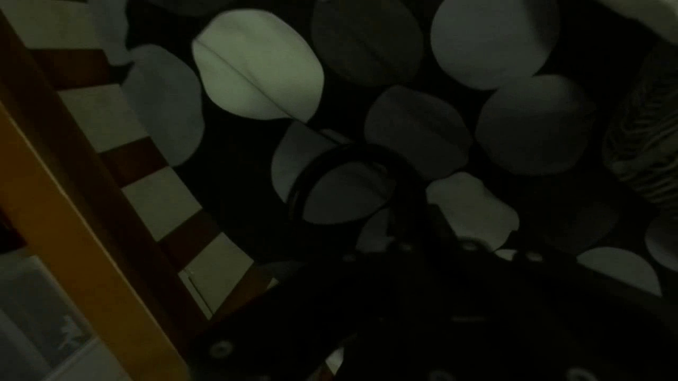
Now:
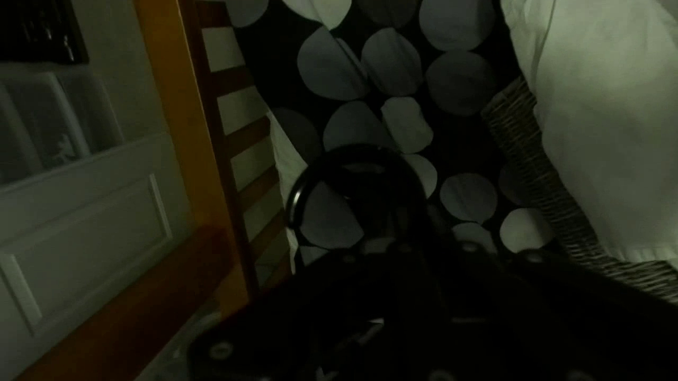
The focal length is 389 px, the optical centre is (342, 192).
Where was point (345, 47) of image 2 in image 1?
[338, 138]
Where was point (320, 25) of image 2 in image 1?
[289, 122]
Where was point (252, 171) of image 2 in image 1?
hidden
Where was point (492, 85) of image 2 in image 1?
[592, 111]
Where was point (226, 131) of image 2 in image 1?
[211, 308]
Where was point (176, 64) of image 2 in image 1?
[87, 264]
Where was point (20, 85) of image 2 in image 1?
[4, 283]
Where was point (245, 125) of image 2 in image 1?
[238, 281]
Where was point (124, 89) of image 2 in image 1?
hidden
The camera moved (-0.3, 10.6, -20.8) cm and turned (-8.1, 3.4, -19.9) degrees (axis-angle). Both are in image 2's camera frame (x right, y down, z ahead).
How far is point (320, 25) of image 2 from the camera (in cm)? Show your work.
Same point in image 1: (289, 122)
Lens distortion: small
Corrected for the turn = (289, 122) rotated by (8.1, -3.4, 19.9) degrees = (301, 45)
Parallax in y = 45 − 25 = 20 px
Pixels from centre = 45 − 192 = -147 px
Depth = (focal length × move down − pixels from centre × move ahead) ÷ parallax = (389 × 10.6 − (-147) × (-20.8)) ÷ 20 = (4123.4 − 3057.6) ÷ 20 = 1065.8 ÷ 20 = 53.3 cm
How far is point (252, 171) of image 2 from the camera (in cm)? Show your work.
Same point in image 1: hidden, so can't triangulate
Depth ≈ 70.6 cm
